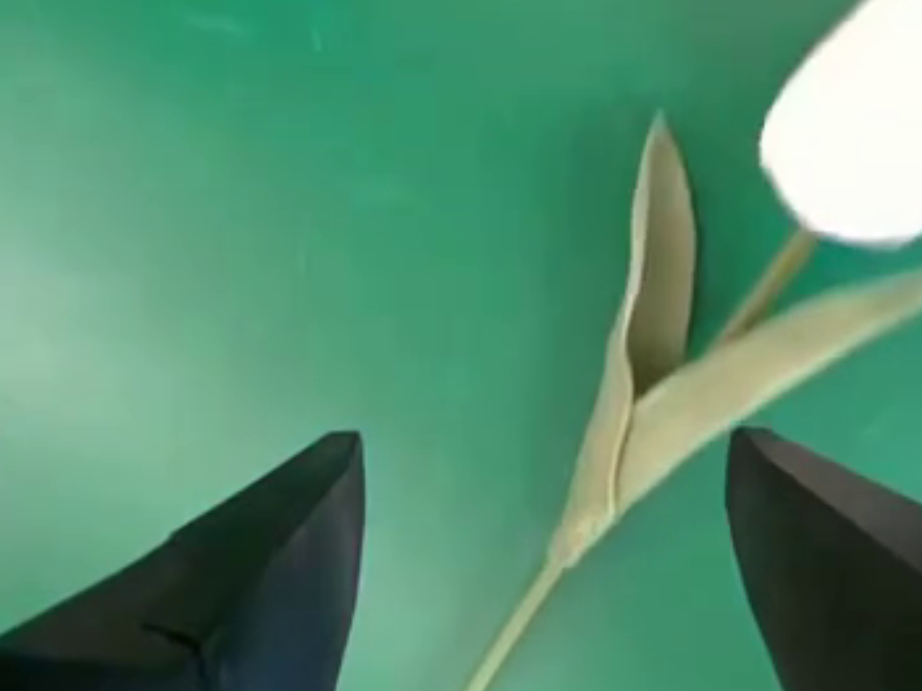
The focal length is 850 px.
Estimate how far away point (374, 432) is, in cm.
24.1
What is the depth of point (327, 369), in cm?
24.2
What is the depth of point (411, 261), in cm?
22.1
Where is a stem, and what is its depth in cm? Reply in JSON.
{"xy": [789, 258], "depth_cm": 18.2}
